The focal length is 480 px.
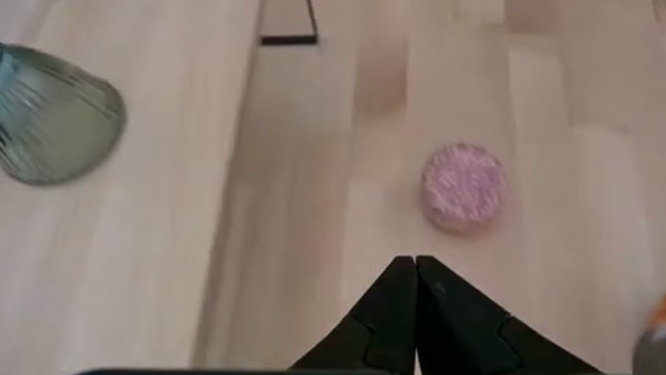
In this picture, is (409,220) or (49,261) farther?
(409,220)

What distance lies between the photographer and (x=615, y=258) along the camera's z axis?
1.116ft

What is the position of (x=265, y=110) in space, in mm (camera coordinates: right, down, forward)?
(-60, -70, 438)

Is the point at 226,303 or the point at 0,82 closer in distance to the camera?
the point at 0,82

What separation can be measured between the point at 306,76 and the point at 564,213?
0.256m

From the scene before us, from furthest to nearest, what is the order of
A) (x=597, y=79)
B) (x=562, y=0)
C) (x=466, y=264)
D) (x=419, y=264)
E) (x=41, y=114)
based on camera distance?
1. (x=562, y=0)
2. (x=597, y=79)
3. (x=466, y=264)
4. (x=41, y=114)
5. (x=419, y=264)

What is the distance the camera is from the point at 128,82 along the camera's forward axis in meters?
0.279

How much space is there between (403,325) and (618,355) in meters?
0.322

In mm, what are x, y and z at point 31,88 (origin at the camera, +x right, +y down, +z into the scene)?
(-141, -46, 233)

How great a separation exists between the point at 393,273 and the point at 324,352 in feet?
0.109

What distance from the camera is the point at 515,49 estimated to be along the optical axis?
43.2 cm

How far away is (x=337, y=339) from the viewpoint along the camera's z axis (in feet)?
0.217

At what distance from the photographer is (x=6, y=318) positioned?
22.7cm

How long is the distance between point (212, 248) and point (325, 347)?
175 millimetres

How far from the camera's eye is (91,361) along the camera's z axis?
21.3 cm

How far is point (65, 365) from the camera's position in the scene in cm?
21.4

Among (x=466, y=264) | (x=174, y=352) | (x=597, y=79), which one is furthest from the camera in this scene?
(x=597, y=79)

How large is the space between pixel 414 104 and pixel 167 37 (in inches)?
8.49

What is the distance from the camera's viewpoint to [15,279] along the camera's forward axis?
0.235 m

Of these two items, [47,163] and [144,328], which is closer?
[144,328]

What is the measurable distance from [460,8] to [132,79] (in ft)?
1.057

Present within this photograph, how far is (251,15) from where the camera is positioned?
290mm

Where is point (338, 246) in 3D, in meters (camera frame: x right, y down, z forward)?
(0.005, 0.047, 0.374)
